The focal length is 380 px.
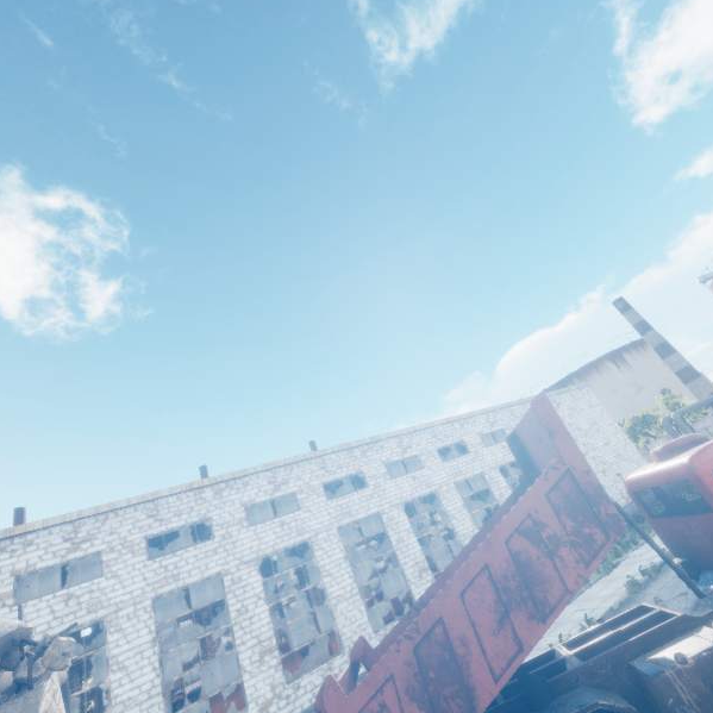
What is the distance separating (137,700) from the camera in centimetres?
1442

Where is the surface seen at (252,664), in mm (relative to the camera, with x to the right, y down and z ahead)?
(-4382, 13165, 16266)

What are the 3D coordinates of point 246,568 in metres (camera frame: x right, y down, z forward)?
(-5.22, 10.22, 18.28)

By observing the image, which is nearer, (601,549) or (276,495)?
(601,549)

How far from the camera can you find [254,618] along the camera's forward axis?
17.2 m

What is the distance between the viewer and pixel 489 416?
102ft

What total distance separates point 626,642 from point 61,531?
66.2ft

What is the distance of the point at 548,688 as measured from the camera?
6101 millimetres

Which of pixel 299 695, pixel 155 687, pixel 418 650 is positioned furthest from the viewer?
pixel 299 695

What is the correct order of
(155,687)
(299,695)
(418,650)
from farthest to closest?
(299,695) → (155,687) → (418,650)

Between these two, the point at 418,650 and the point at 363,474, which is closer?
the point at 418,650

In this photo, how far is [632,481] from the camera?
8.77 metres

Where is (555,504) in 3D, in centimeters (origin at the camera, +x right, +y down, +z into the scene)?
(353, 266, 676)

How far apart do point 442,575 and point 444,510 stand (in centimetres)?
1633

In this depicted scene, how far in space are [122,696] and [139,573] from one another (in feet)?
13.3

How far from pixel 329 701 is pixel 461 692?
2086mm

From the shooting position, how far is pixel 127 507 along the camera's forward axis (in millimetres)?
17939

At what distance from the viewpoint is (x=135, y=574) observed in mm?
16592

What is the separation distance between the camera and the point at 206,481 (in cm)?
1968

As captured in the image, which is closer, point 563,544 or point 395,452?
point 563,544

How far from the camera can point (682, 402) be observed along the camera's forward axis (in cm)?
4825

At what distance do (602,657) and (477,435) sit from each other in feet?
77.2

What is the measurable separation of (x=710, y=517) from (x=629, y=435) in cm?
5914
